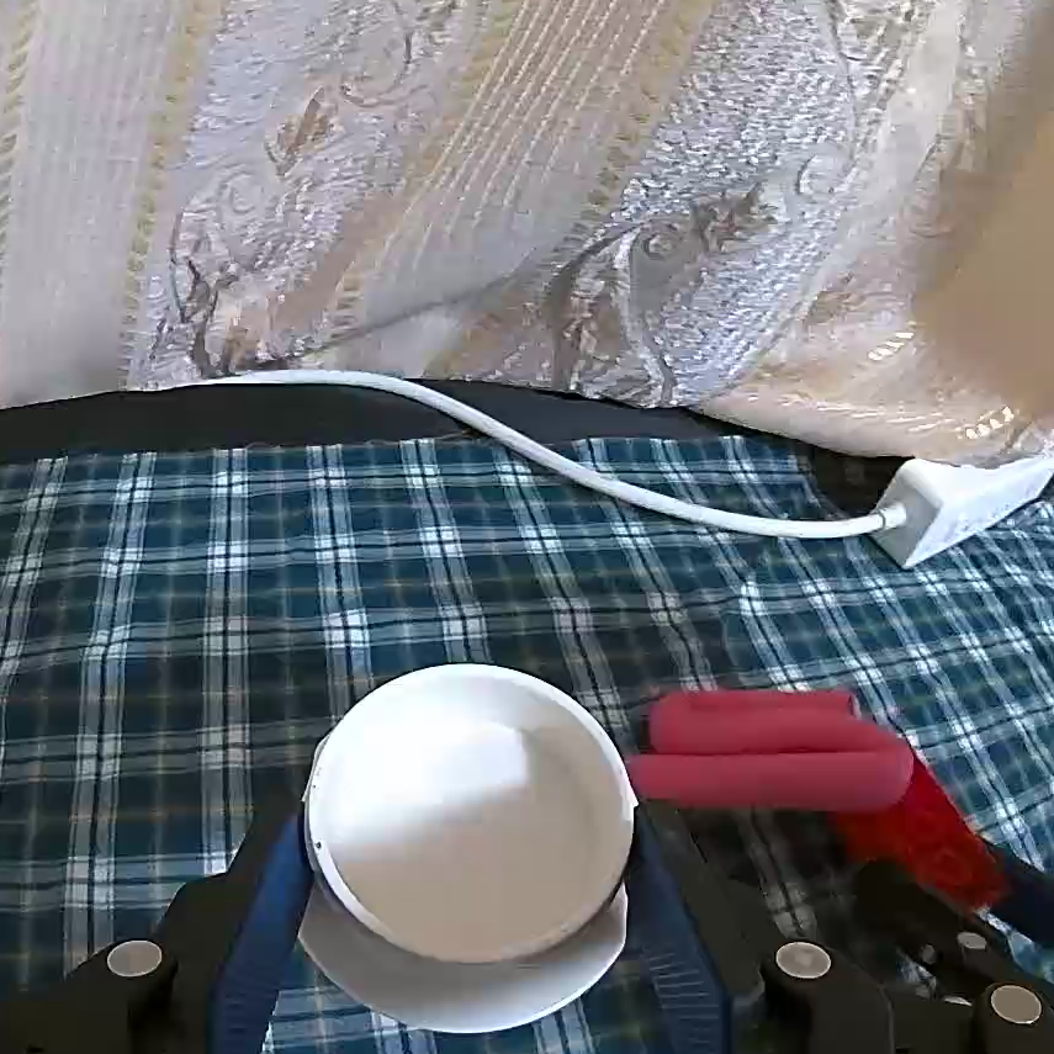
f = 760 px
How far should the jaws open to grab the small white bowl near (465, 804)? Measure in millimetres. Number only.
50

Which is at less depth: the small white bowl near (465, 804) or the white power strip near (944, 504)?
small white bowl

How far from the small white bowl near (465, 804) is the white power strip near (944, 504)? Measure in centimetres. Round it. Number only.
28

